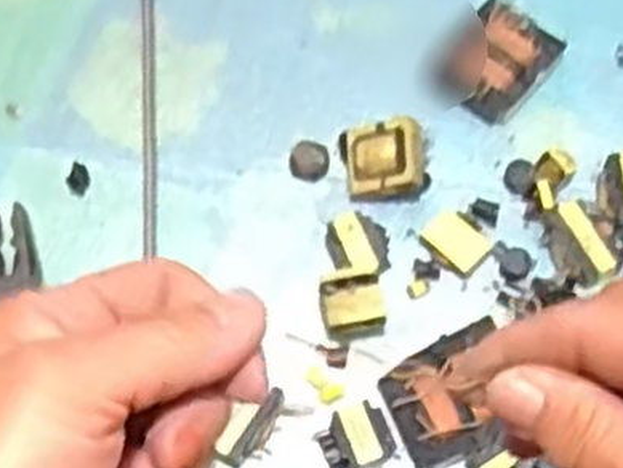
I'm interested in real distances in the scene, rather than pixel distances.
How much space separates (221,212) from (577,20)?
0.718 ft

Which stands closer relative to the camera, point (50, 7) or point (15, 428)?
point (15, 428)

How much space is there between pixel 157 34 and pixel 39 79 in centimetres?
6.7

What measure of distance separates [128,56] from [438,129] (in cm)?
17.1

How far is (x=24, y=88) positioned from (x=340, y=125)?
0.168 meters

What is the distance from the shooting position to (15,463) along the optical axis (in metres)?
0.225

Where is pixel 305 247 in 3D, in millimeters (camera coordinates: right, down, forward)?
(-3, 7, 528)

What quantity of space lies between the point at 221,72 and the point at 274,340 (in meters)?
0.157

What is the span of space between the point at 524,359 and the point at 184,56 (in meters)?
0.361

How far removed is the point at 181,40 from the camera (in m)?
0.588

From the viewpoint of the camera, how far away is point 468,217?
1.719 feet

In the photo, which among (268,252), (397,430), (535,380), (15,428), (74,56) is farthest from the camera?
(74,56)

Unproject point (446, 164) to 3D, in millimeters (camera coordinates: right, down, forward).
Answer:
(69, -36, 543)

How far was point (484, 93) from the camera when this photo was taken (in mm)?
545

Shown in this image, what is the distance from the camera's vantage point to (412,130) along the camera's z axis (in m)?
0.526

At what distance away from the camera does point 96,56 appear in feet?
1.922

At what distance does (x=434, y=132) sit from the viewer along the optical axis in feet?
1.810

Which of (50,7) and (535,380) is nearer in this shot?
(535,380)

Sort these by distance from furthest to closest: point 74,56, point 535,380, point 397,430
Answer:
point 74,56, point 397,430, point 535,380

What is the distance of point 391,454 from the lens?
1.570 ft

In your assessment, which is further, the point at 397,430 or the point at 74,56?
the point at 74,56

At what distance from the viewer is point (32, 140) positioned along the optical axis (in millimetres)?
563

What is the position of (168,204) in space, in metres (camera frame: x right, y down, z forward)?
(-0.071, -0.015, 0.546)
